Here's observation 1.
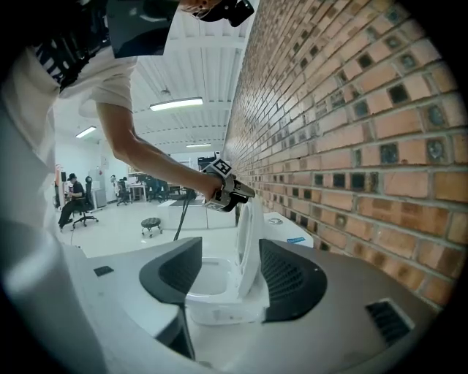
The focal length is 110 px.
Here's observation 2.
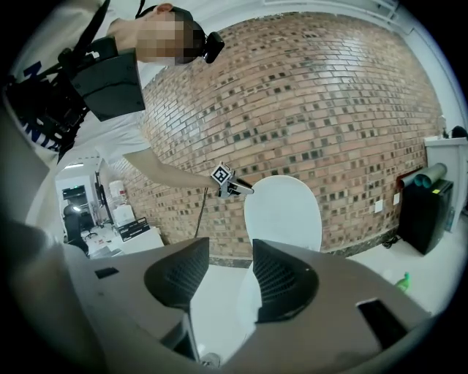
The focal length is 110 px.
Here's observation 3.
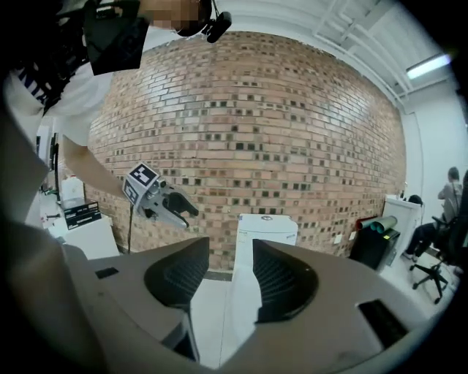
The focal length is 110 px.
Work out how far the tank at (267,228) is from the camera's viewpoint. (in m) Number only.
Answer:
0.55
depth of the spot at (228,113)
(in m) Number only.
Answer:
0.67
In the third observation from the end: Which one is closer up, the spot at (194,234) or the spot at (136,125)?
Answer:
spot at (194,234)
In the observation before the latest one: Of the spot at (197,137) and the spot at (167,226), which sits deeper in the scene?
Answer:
spot at (167,226)
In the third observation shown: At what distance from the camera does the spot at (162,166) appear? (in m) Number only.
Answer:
0.73
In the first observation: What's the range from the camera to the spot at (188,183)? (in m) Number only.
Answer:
0.29
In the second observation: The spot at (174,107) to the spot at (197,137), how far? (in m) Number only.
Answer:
0.46
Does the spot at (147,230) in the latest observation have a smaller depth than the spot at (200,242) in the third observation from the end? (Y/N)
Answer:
N
